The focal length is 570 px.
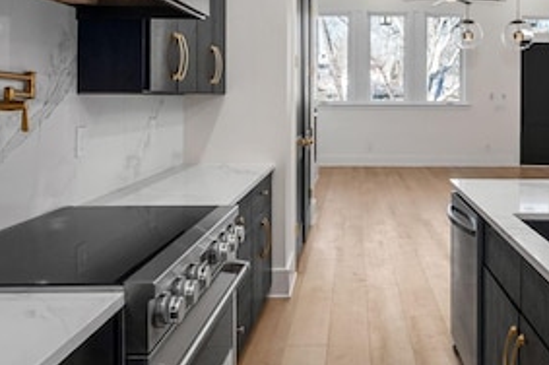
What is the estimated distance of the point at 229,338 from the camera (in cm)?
216

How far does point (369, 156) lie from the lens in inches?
372

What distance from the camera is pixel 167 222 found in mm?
2006

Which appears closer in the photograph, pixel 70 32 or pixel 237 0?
pixel 70 32

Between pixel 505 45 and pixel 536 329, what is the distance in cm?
841

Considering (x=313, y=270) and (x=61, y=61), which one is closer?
(x=61, y=61)

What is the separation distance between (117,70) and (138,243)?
0.90 meters

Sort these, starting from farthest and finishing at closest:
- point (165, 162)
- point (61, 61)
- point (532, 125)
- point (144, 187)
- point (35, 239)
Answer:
point (532, 125) > point (165, 162) > point (144, 187) > point (61, 61) > point (35, 239)

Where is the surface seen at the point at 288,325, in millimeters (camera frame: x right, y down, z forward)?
(102, 768, 3349)

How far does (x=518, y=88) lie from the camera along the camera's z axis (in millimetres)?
9079

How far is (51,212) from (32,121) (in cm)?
34

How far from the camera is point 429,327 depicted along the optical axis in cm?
322

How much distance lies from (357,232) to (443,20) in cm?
529

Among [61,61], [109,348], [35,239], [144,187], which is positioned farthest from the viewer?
[144,187]

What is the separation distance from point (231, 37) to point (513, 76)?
708cm

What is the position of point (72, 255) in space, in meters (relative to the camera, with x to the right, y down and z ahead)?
(-0.52, 0.18, 1.67)

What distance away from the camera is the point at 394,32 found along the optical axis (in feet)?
30.0

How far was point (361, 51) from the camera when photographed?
9197 millimetres

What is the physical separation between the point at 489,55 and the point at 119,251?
8.67m

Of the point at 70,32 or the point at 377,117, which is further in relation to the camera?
the point at 377,117

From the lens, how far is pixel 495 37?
352 inches

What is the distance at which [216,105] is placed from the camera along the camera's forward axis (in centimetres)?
355

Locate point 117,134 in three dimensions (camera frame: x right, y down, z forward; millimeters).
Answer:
(-694, -236, 2747)
